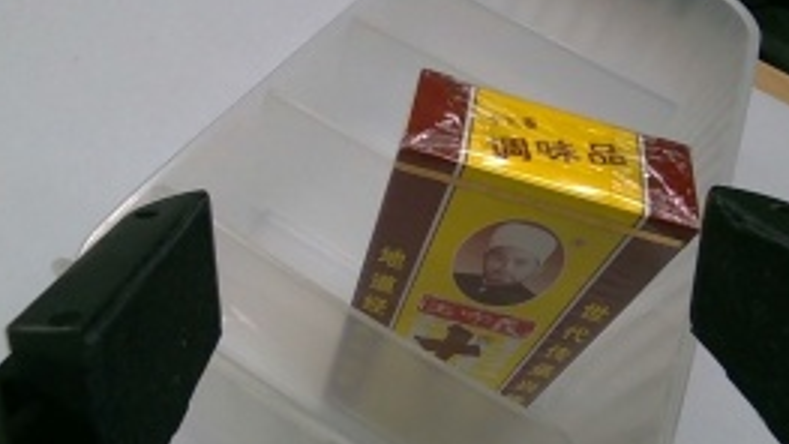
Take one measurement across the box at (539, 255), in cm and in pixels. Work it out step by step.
Real size ≈ 5.8 cm
Endpoints: (383, 209), (642, 286)
Size in the image = √((642 - 383)² + (286 - 209)²) = 270 px
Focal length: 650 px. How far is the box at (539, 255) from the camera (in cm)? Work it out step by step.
Depth = focal length × real size / size in the image = 650 × 5.8 / 270 = 14.0 cm
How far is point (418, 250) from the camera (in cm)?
14.4
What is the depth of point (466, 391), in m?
0.16
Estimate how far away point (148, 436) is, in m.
0.07
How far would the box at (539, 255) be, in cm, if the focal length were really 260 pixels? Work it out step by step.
Depth = focal length × real size / size in the image = 260 × 5.8 / 270 = 5.6 cm
